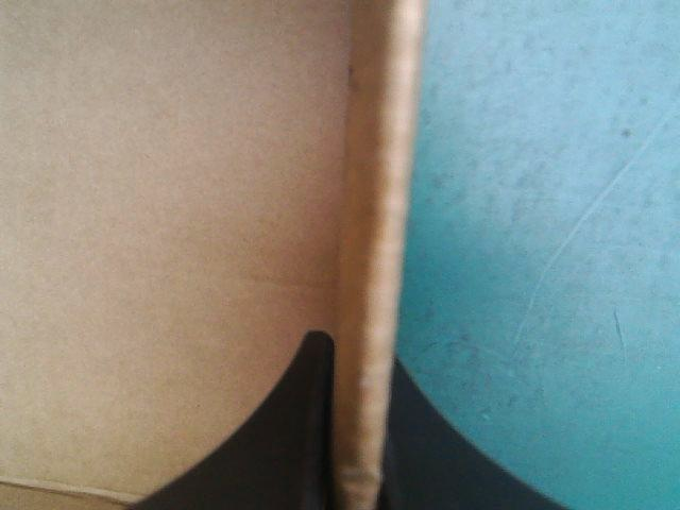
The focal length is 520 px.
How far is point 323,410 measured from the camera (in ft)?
0.28

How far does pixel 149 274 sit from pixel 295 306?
0.04 metres

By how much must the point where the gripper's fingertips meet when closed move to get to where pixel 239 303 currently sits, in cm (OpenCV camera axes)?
(-3.1, -1.0, 3.5)

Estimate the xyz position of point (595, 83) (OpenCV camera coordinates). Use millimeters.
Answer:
(65, -37, 135)

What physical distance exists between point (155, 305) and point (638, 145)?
0.14 metres

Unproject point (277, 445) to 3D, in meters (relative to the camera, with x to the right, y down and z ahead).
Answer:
(-0.009, 0.030, 0.074)

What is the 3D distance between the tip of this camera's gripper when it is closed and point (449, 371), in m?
0.05

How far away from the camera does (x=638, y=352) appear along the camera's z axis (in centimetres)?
14.9

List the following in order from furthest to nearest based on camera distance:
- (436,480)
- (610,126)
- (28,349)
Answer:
1. (28,349)
2. (610,126)
3. (436,480)

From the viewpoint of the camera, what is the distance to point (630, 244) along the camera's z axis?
0.14 m

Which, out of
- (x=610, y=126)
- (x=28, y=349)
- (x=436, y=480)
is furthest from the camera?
(x=28, y=349)

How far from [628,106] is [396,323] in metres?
0.08

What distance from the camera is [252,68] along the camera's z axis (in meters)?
0.14

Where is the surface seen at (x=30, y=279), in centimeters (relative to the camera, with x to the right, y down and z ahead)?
(-9.4, 1.5, 16.2)

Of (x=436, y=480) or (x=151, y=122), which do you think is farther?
(x=151, y=122)

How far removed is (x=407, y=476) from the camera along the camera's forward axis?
67 mm

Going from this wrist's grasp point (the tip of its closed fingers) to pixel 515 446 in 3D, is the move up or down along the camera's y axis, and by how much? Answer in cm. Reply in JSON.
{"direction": "down", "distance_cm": 3.3}

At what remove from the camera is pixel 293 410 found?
8.4cm

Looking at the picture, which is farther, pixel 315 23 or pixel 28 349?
pixel 28 349

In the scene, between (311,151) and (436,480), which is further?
(311,151)

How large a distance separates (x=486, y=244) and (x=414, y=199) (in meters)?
0.02

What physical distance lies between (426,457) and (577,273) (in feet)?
0.31

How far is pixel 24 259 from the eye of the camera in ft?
0.53

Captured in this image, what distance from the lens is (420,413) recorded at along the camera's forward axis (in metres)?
0.08

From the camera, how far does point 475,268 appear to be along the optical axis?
149mm

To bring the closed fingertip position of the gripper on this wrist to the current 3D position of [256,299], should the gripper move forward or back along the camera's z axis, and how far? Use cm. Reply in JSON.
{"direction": "forward", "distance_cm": 3.4}

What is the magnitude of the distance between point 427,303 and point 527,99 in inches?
2.44
